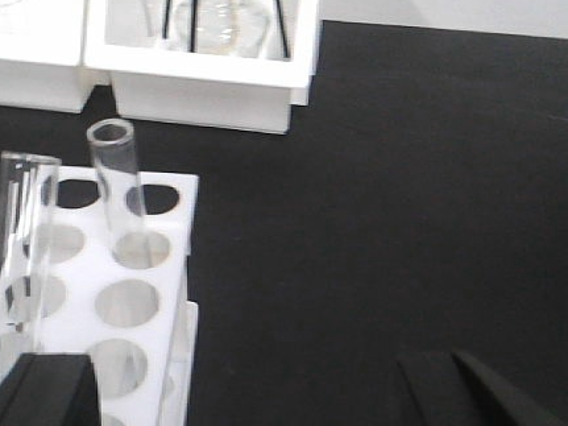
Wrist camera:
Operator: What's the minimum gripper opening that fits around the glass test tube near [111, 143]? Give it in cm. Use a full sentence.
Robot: The span of the glass test tube near [111, 143] from edge to edge is 1.4 centimetres.
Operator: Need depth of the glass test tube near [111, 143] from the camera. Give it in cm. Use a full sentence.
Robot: The depth of the glass test tube near [111, 143] is 21.8 centimetres.
